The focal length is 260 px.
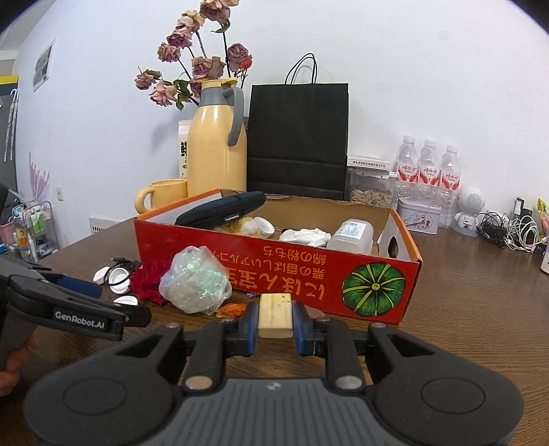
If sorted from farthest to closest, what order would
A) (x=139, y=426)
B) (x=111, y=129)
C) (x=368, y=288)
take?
(x=111, y=129) > (x=368, y=288) > (x=139, y=426)

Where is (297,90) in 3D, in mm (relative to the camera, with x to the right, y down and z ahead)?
(54, -387, 540)

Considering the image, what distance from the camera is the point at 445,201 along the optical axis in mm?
557

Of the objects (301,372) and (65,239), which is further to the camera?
(65,239)

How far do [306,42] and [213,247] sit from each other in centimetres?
68.7

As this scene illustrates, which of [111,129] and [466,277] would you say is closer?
[466,277]

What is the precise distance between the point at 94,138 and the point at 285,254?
123.8 centimetres

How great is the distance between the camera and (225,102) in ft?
1.583

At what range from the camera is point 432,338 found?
8.10 inches

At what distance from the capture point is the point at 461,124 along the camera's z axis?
1.672ft

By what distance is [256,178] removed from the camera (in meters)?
0.643

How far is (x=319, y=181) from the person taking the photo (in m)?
0.593

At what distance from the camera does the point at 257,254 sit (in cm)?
24.5

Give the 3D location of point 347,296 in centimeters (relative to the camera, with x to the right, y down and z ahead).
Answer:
(6.8, 4.6, 23.3)

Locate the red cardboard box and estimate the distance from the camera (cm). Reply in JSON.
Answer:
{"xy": [275, 274], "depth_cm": 24.8}

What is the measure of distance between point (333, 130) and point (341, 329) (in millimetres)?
551

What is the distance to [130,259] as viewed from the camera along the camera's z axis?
0.346 m

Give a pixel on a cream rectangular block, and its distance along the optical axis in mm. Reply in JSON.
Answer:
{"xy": [275, 317], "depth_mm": 130}

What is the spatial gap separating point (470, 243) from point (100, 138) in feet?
4.761
